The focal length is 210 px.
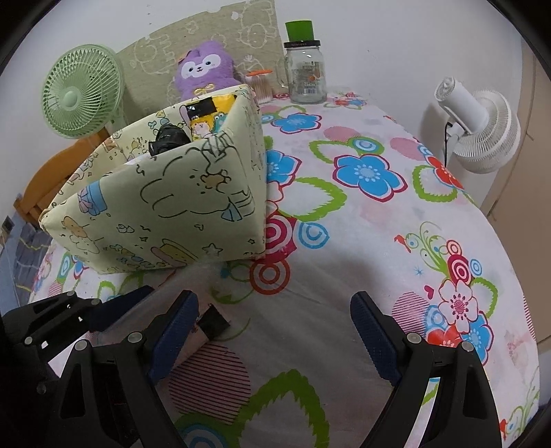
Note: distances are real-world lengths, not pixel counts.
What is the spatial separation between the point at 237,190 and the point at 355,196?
12.4 cm

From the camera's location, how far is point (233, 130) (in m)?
0.094

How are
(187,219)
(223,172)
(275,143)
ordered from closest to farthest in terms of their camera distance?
(223,172) < (187,219) < (275,143)

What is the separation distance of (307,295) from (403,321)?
0.068m

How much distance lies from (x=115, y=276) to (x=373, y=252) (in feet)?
0.789

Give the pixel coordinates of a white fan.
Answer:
[482, 134]

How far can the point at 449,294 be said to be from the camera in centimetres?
11.1

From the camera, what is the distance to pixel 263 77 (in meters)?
0.347

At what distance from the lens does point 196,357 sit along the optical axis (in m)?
0.118

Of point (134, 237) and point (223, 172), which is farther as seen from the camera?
point (134, 237)

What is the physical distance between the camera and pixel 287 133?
287 millimetres

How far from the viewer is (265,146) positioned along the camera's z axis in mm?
268

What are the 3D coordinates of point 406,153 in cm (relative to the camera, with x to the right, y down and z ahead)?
(17.1, -10.7, 22.0)

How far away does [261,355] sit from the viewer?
115 millimetres

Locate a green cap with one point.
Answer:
(299, 31)

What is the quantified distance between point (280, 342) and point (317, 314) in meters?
0.029

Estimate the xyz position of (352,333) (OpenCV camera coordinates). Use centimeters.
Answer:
(4.8, 5.9, 11.4)

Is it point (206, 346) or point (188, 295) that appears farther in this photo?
point (206, 346)

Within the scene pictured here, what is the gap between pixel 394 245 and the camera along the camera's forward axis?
0.146 metres
